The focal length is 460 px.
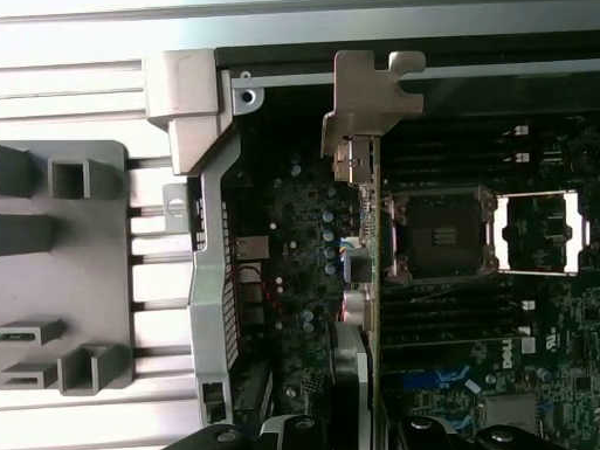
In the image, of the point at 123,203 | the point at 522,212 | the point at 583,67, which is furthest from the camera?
the point at 123,203

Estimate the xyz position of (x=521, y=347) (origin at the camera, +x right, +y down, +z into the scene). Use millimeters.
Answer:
(182, 101, 363)

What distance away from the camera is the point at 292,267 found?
366 mm

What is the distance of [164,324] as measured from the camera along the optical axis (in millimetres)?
392

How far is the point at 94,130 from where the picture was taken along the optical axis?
392 mm

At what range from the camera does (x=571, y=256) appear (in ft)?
1.031

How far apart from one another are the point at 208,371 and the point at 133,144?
0.236 meters

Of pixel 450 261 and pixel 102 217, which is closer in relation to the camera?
pixel 450 261

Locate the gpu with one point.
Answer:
(360, 271)

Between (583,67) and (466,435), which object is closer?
(583,67)

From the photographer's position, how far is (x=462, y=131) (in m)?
0.357

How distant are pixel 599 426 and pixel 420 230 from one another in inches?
8.93

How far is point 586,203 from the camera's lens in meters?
0.360

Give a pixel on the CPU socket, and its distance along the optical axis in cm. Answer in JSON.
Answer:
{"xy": [440, 234], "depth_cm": 36.1}

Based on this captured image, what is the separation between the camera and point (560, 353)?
36.1 cm

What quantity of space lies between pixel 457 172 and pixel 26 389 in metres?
0.386

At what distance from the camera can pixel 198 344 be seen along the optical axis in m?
0.221

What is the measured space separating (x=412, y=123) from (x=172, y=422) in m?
0.319

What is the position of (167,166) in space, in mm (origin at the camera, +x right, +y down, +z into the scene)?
(-109, -48, 390)
